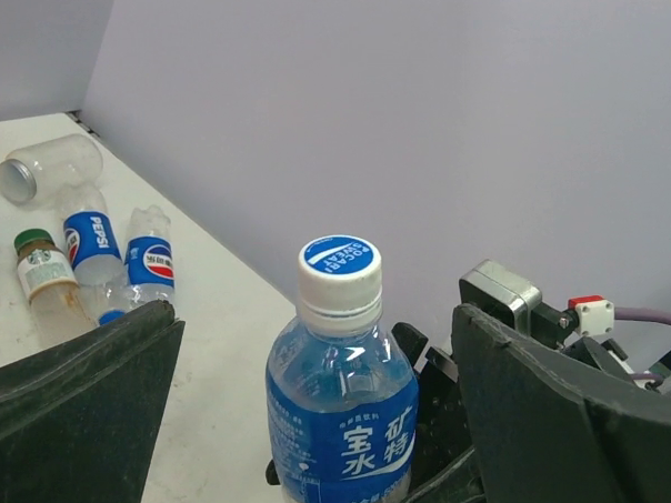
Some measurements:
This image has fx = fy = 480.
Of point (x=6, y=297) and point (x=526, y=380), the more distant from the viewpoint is point (x=6, y=297).
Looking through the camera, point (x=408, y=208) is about 713 millimetres away.
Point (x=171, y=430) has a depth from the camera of 521 millimetres.
